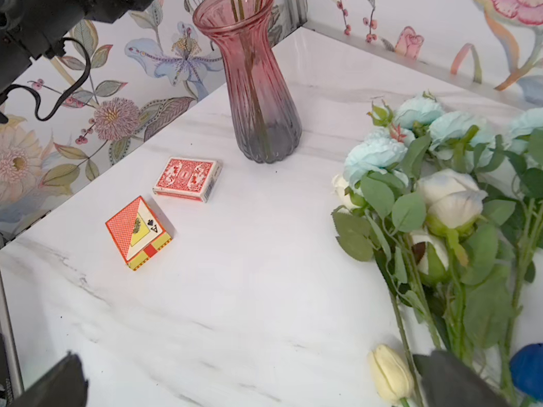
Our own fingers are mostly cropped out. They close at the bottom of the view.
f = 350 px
Q: left or right of the jaws: the pale-blue bouquet at x=450, y=198
(1) left
(2) right
A: (2) right
Q: What is the projected distance from the fingertips to the pale-blue bouquet at x=450, y=198 along the approach direction?
(1) 0.43 m
(2) 0.77 m
(3) 0.13 m
(4) 0.24 m
A: (4) 0.24 m
